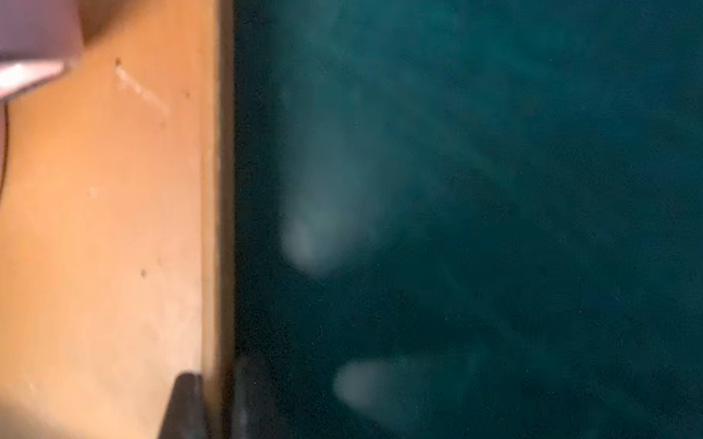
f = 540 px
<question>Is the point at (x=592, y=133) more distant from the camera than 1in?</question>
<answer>yes</answer>
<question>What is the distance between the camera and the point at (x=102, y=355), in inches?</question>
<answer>about 3.9in</answer>
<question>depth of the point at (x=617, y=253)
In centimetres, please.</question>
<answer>about 8.2cm</answer>
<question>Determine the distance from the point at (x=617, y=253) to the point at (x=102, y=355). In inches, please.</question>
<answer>about 3.2in</answer>
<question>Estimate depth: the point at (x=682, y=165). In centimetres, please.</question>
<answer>about 7.8cm</answer>
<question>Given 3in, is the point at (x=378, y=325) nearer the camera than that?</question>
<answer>no</answer>
